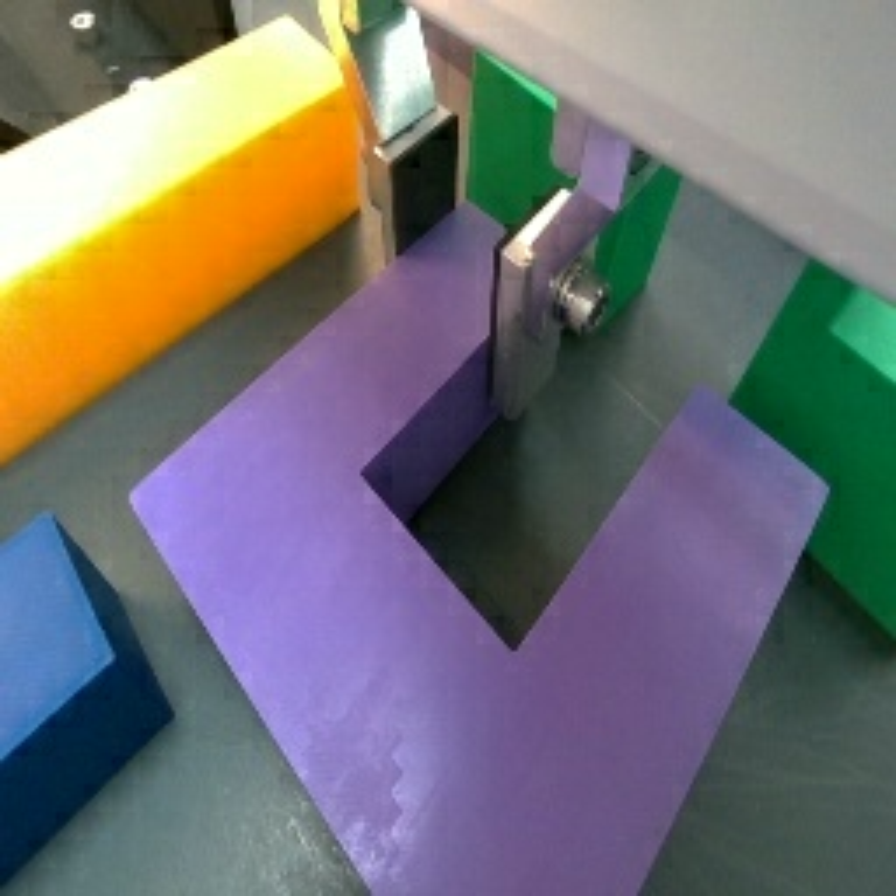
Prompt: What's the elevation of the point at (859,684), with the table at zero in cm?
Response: Approximately 0.0 cm

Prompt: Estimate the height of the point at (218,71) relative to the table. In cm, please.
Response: Approximately 3.7 cm

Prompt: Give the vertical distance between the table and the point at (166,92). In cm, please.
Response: Approximately 3.7 cm

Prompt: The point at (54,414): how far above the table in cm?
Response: Approximately 0.0 cm

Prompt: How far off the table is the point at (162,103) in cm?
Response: Approximately 3.7 cm

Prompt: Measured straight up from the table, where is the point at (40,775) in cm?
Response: Approximately 2.0 cm

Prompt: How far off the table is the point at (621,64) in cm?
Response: Approximately 9.3 cm

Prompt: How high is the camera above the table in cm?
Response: Approximately 12.7 cm

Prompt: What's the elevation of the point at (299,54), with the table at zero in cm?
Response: Approximately 3.7 cm

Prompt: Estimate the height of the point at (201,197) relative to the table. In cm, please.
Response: Approximately 3.0 cm

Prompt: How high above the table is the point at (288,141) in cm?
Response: Approximately 3.1 cm

